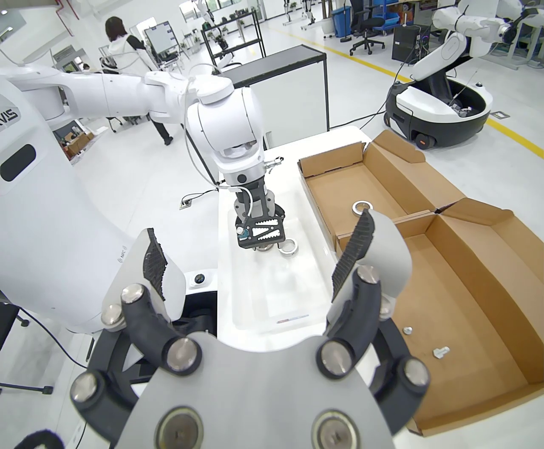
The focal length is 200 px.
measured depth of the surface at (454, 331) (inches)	12.7
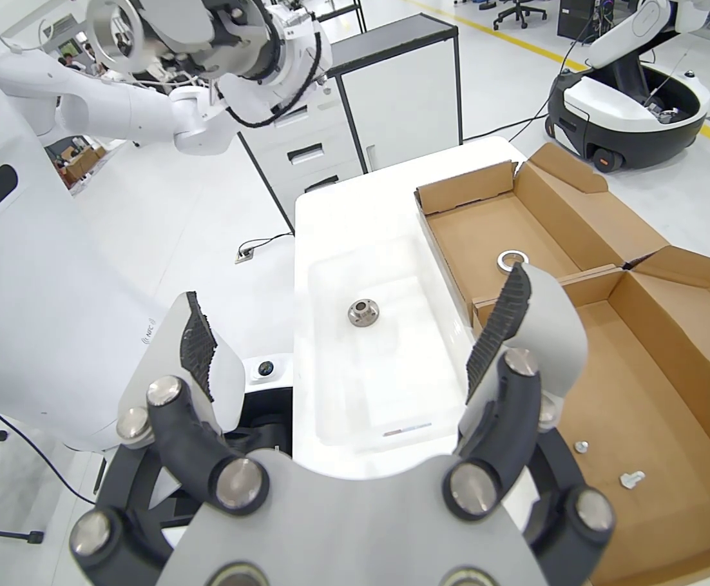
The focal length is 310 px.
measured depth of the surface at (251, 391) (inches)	35.0
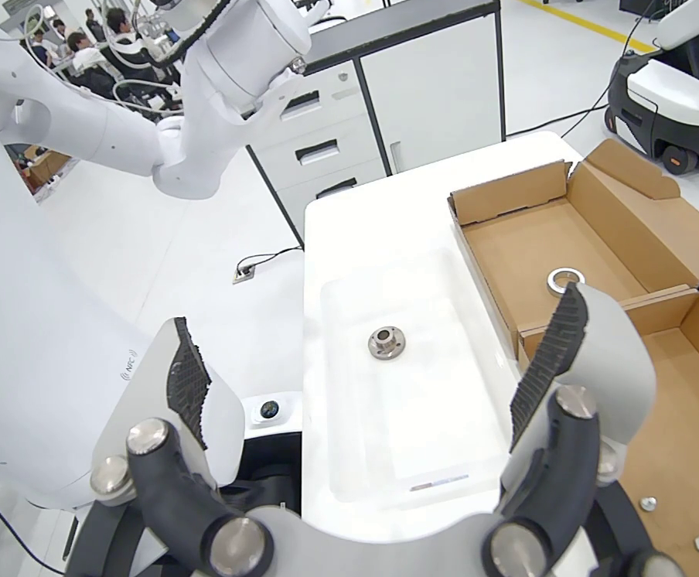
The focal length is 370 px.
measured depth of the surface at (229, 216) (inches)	96.9
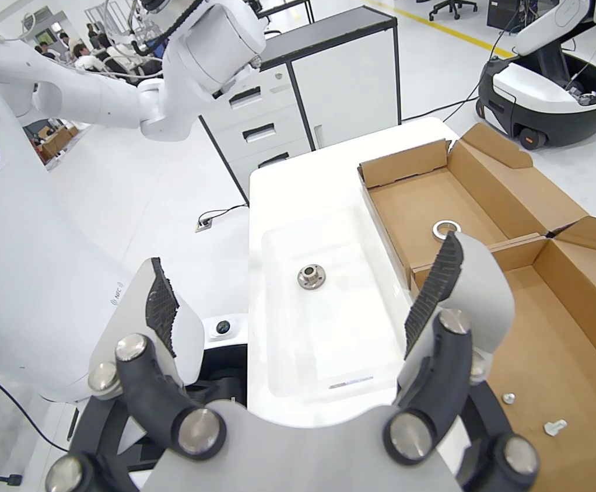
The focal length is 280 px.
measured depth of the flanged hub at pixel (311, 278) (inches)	21.1
